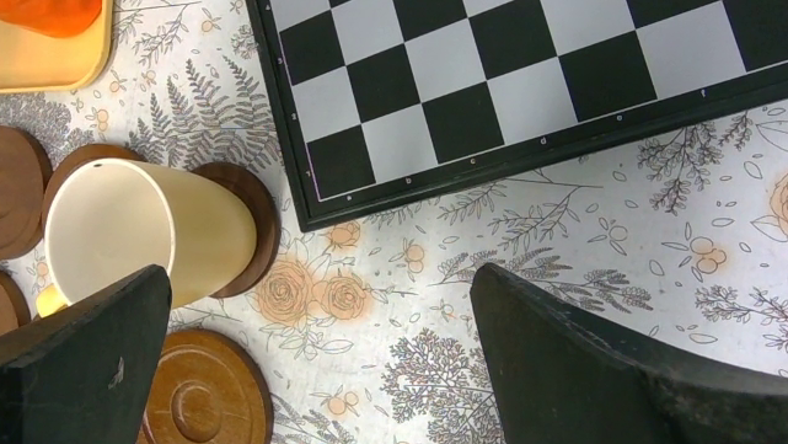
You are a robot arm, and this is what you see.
The gap from the gripper tips to the dark coaster at x=1, y=167 is around 384 millimeters.
In this image, the chessboard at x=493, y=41 sits on the gripper's right.
The approach depth from the fingertips to the white cup is about 113 millimeters.
